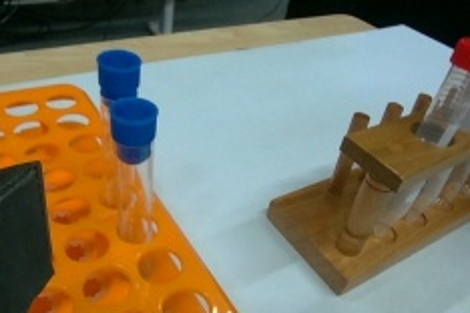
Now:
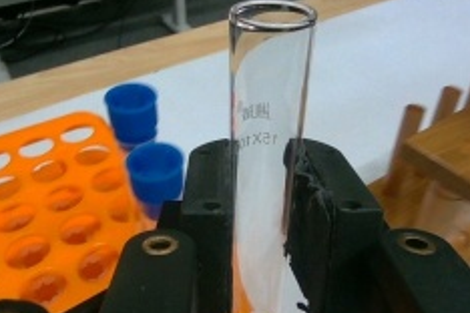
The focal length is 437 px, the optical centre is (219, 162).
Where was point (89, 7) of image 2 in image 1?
[78, 3]
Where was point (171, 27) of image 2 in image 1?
[157, 33]
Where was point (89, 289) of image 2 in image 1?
[61, 230]
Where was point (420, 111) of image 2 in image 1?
[365, 118]
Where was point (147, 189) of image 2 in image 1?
[125, 132]
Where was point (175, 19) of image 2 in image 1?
[162, 26]
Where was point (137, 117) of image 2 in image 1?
[123, 76]
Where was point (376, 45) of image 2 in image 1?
[343, 69]
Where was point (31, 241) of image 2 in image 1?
hidden
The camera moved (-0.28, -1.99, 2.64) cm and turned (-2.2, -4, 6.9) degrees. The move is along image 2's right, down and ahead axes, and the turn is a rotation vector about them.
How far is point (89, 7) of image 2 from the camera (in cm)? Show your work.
In image 1: (78, 3)
Lens distortion: small
Corrected for the turn = (78, 3) rotated by (2.2, 4, -6.9) degrees = (90, 4)
Parallax in y = 4 - 7 = -3 px, too small to triangulate
Depth by eye ≈ 206.5 cm
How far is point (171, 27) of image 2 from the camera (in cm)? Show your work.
In image 1: (157, 33)
Lens distortion: small
Corrected for the turn = (157, 33) rotated by (2.2, 4, -6.9) degrees = (171, 22)
Parallax in y = 22 - 27 = -5 px, too small to triangulate
Depth by eye ≈ 186.3 cm
